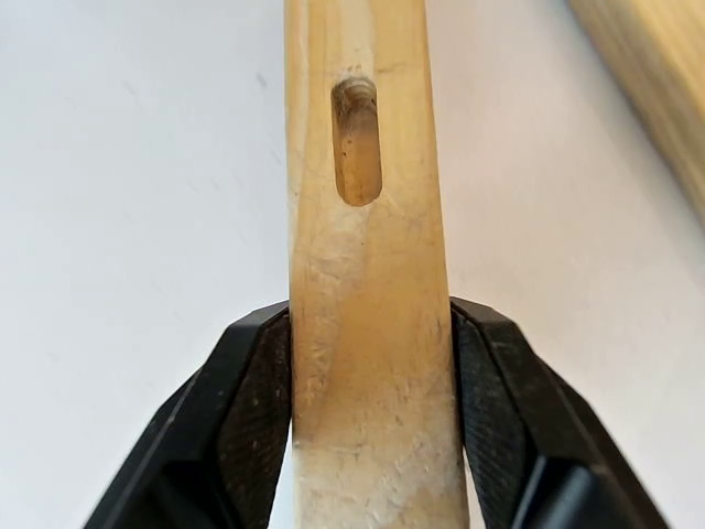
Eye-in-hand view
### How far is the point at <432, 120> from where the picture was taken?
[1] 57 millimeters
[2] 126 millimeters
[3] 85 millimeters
3

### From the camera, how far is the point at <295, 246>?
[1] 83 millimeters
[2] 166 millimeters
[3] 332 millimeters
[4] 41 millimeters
1

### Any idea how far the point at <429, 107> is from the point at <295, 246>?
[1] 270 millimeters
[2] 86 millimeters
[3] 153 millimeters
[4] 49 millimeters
4

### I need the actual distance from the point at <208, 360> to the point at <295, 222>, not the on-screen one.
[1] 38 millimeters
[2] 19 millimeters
1

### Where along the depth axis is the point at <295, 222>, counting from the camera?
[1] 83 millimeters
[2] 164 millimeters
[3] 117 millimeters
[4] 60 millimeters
1

